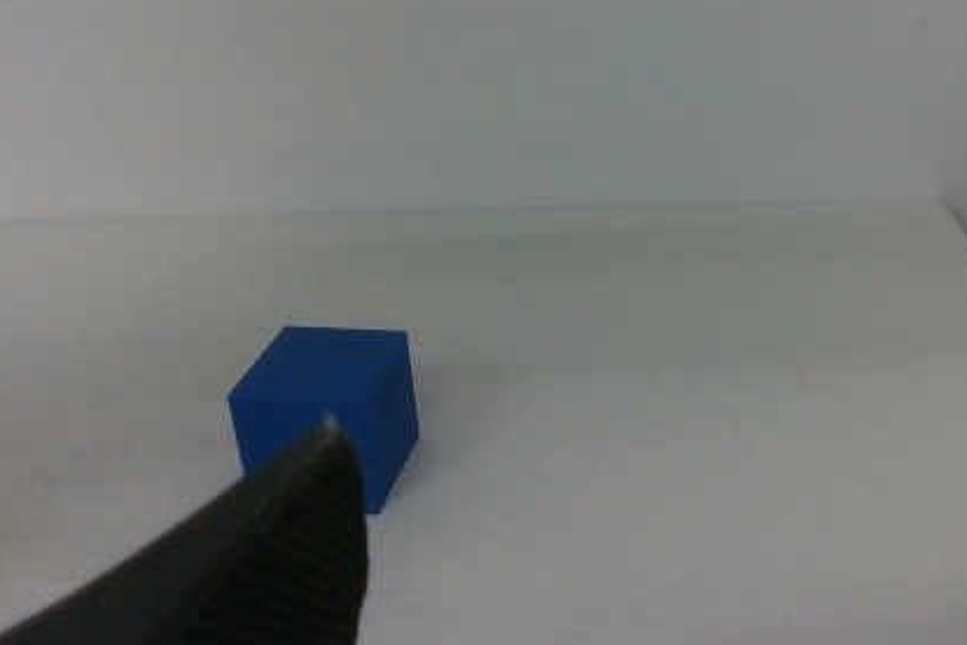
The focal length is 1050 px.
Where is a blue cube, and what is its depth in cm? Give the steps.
Pixel: (330, 375)
Edges: (231, 415), (415, 423)
Span in pixels = sqrt((415 - 231)^2 + (423 - 415)^2) = 184 px
Actual span: about 7.1 cm
Depth = focal length * actual span / span in pixels = 1050 * 7.1 / 184 = 40.5 cm
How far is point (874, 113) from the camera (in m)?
0.646
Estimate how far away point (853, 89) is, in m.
0.639
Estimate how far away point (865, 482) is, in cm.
41.9
